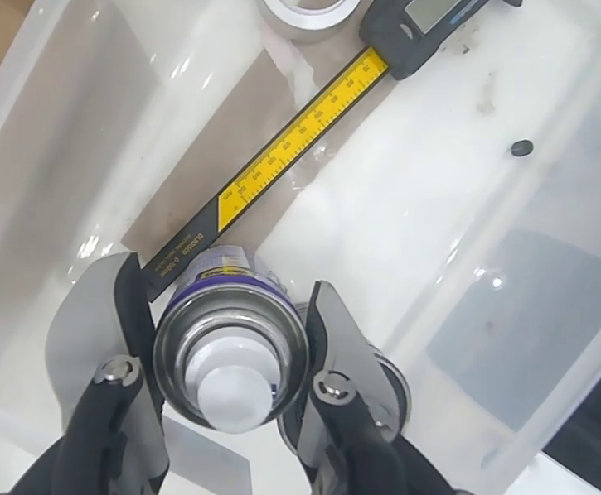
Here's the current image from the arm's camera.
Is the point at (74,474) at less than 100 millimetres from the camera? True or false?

True

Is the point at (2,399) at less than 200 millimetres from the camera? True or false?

True

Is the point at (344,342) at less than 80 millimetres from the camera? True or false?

False

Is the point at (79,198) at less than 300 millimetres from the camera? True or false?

True

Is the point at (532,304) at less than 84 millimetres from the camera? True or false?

False

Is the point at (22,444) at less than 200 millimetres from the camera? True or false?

True

